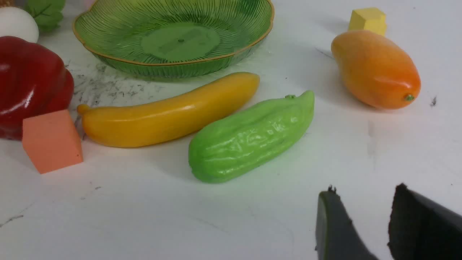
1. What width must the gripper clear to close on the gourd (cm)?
4.6 cm.
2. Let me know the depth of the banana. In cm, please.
28.6 cm.
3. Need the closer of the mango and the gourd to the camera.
The gourd.
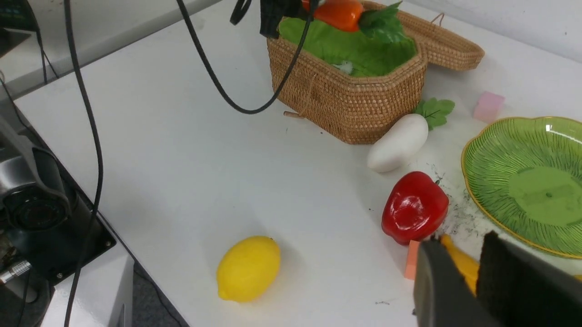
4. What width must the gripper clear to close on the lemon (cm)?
7.5 cm.
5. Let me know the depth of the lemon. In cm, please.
48.4 cm.
